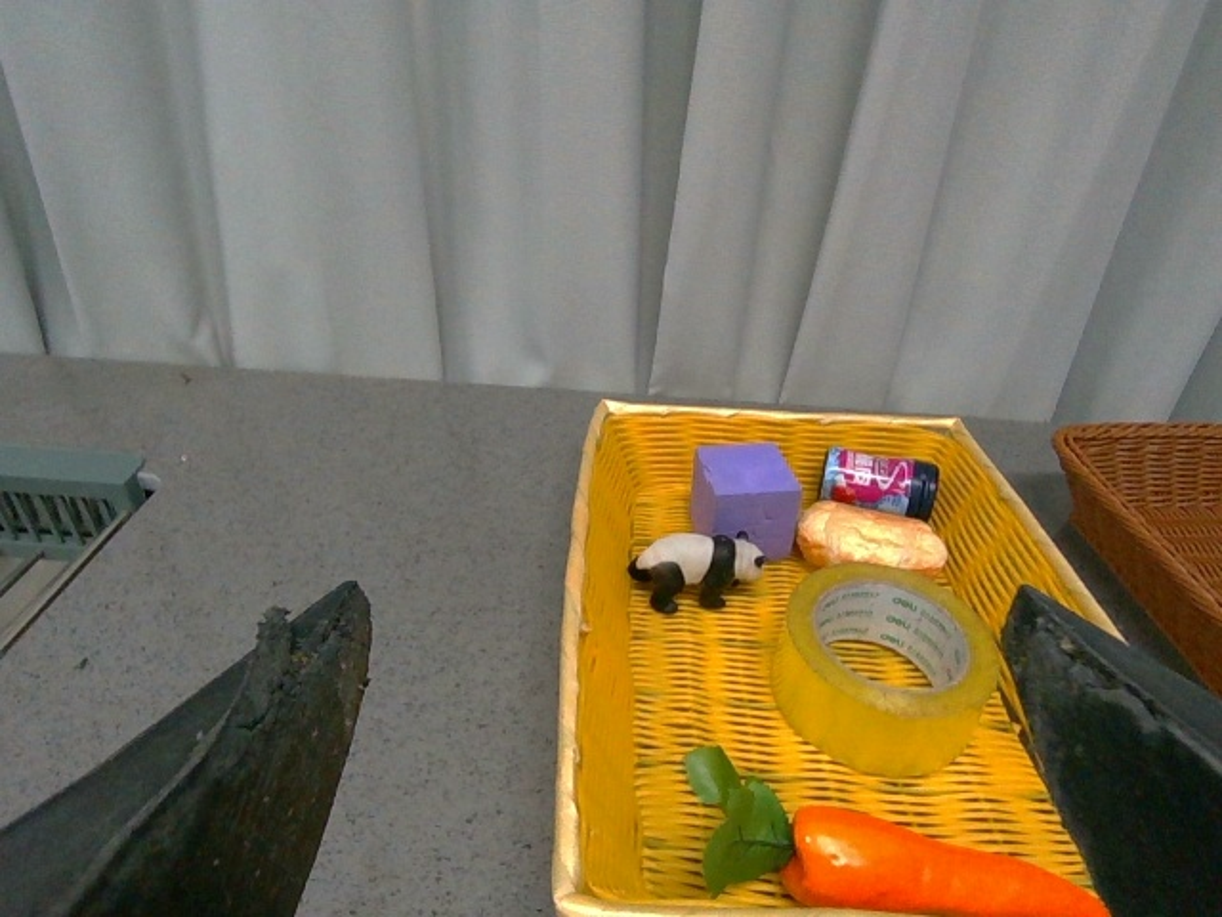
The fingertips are 11.0 inches off the table.
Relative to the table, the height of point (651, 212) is 6.5 inches.
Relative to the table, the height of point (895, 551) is 1.8 inches.
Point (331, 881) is 0.0 inches above the table.
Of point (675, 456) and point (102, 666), point (675, 456) is higher.
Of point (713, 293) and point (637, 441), point (637, 441) is lower.
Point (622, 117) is 9.5 inches above the table.
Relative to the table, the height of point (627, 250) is 5.4 inches.
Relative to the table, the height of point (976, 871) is 1.4 inches.
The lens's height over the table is 13.8 inches.
